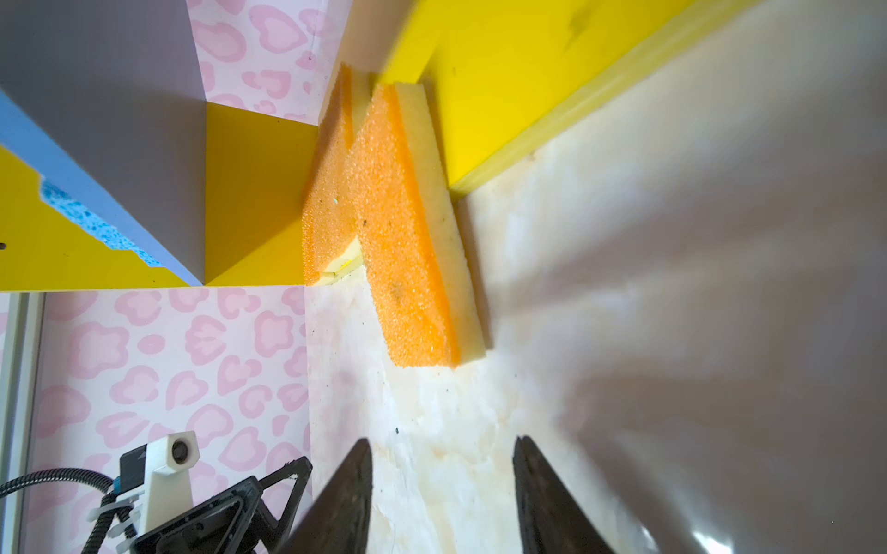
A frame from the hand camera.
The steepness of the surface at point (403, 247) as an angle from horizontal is 9 degrees.
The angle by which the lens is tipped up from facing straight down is 59 degrees.
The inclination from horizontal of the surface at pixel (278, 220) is 87 degrees.
